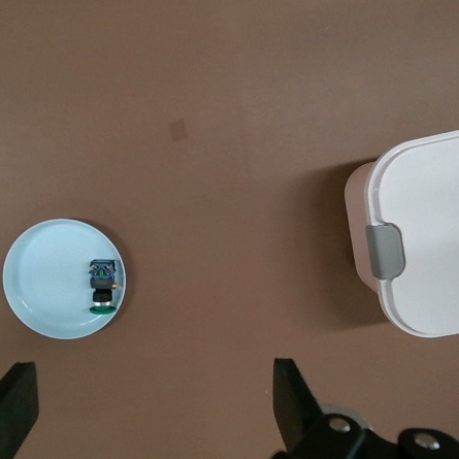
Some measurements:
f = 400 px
[request] Exceeds 4 inches in width: the light blue plate? Yes or no?
[reply] yes
[request] Can you tell how far the light blue plate is from the camera? Tell me briefly.
[reply] Approximately 24.2 inches.
